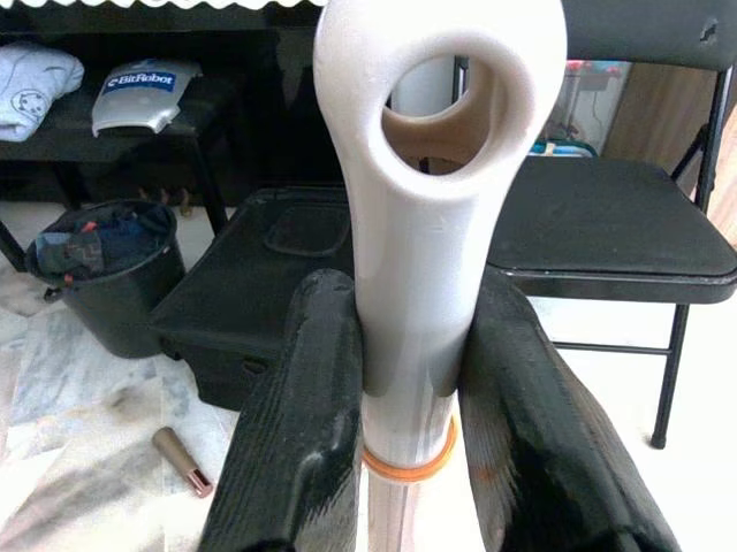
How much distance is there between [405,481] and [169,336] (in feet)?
2.552

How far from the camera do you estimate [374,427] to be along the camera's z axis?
0.098 metres

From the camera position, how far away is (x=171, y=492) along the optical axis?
32.32 inches

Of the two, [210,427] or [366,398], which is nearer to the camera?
[366,398]

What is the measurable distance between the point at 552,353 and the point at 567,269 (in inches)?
23.27

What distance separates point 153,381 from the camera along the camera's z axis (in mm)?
993

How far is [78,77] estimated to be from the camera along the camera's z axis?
0.988 m

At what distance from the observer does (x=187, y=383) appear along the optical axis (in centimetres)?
98.8

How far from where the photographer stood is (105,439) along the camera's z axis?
898mm

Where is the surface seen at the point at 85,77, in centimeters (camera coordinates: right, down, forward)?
(-62.2, -42.8, 102.2)

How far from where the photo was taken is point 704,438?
2.819 ft

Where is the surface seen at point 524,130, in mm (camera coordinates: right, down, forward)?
(20, -19, 62)

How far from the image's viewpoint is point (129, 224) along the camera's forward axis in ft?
3.156

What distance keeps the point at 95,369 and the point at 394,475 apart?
3.637 ft

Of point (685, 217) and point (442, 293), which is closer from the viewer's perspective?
point (442, 293)

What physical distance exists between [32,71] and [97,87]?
10.9 centimetres

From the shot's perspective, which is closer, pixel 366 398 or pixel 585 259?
pixel 366 398

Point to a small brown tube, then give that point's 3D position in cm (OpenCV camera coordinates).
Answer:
(184,460), at (-33.2, 33.2, 83.3)
